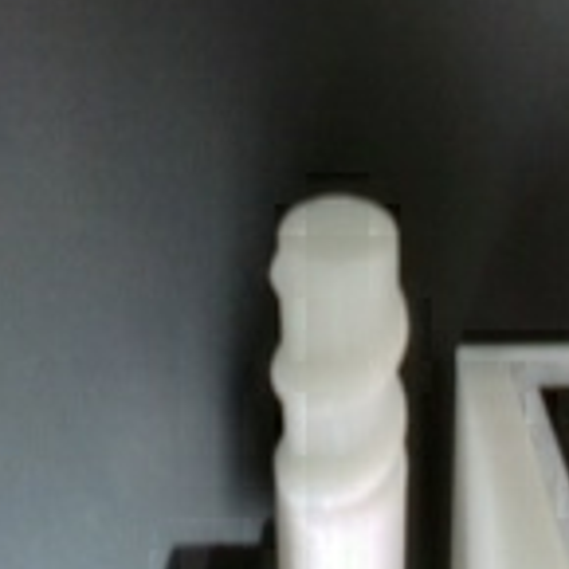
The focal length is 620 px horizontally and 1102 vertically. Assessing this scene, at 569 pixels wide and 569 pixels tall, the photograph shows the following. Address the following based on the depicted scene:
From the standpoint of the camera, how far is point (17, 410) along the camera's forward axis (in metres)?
0.096

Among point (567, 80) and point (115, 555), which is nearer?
point (567, 80)

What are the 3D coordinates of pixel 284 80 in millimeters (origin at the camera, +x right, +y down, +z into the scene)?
(0, -15, 82)

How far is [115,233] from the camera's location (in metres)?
0.088

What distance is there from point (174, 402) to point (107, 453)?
0.011 metres

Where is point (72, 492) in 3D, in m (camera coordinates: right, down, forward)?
(-0.032, 0.018, 0.098)

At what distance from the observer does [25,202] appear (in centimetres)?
8.8

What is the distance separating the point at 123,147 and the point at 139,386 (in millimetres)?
20

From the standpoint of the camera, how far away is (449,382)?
90 mm

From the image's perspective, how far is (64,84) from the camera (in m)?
0.084

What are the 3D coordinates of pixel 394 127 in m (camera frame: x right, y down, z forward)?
(0.015, -0.012, 0.082)

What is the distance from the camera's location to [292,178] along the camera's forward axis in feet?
0.278

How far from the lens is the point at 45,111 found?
3.36 inches

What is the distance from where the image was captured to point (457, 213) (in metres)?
0.084

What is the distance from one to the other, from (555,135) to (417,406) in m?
0.029

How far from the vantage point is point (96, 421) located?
95 mm

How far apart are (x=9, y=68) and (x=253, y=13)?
0.105 feet

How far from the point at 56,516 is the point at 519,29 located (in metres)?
0.079

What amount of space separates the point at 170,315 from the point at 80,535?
0.086 feet
